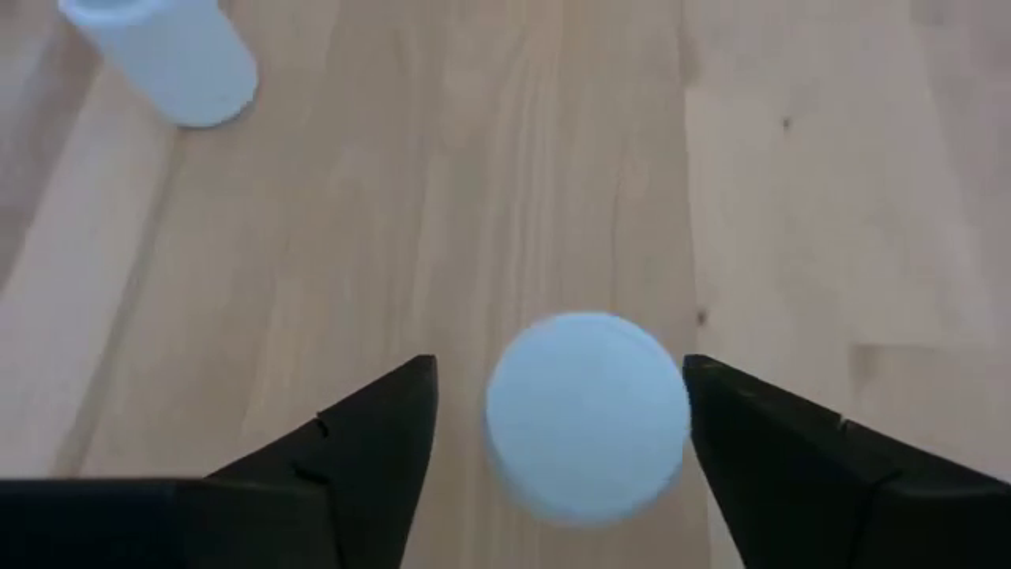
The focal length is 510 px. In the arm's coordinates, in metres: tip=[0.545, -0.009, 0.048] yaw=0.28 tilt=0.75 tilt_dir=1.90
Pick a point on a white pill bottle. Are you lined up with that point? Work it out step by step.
White pill bottle: pixel (588, 414)
Spot straight below the gripper: (556, 373)
Error right in the picture ≈ 0.004 m
Error up in the picture ≈ -0.012 m
Picture right, in the arm's axes = (cos(yaw), sin(yaw)) = (cos(0.28), sin(0.28)) = (0.961, 0.276)
Picture up, in the arm's axes = (-sin(yaw), cos(yaw)) = (-0.276, 0.961)
Move = error right * picture right + error up * picture up = 0.004 * (0.961, 0.276) + (-0.012) * (-0.276, 0.961) = (0.007, -0.010) m
Goal = tip + move = (0.545, -0.009) + (0.007, -0.010) = (0.552, -0.019) m
Distance to move = sqrt(0.007^2 + (-0.010)^2) = 0.012 m
Lined up (within 0.02 m)? 0.012 < 0.02, so yes
